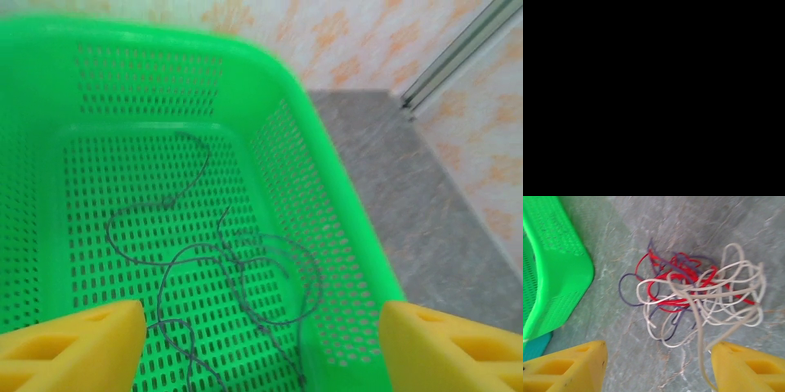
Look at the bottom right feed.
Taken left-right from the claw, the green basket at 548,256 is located 14 centimeters to the left.
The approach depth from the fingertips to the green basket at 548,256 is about 14 centimeters.
